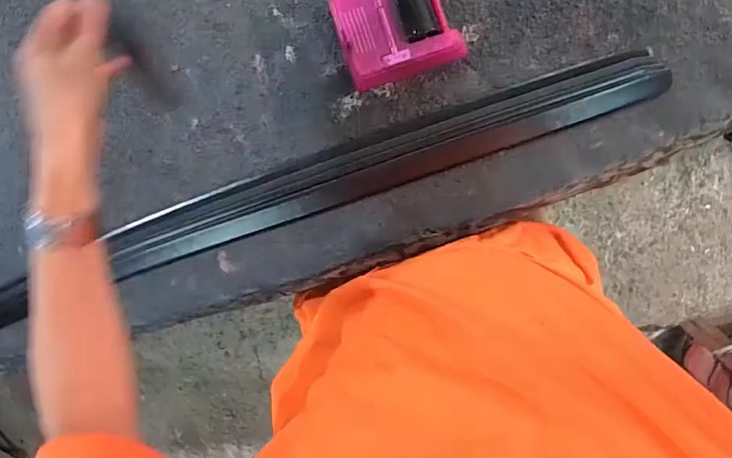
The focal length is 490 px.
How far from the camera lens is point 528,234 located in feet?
1.775

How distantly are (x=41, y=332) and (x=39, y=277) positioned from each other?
40 millimetres

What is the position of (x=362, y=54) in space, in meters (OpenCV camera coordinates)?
(-0.004, -0.160, 0.433)

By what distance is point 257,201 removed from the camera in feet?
1.662

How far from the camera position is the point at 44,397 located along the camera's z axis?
29.4 cm

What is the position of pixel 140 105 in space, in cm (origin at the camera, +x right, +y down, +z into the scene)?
(-26.2, -13.3, 51.0)

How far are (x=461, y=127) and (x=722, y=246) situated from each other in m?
1.290

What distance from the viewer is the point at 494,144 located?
0.460 metres

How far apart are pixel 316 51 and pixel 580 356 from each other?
0.373 meters

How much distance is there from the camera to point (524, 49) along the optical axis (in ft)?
1.444

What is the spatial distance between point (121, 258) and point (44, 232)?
261 mm

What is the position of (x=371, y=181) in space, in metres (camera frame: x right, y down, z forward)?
(0.005, -0.047, 0.486)

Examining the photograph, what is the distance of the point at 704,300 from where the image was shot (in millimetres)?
1275

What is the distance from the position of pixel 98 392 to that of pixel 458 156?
0.381 metres

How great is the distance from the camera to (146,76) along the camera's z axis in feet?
1.662

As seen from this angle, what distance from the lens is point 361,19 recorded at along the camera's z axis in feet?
1.401

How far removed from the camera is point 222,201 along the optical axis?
512 millimetres
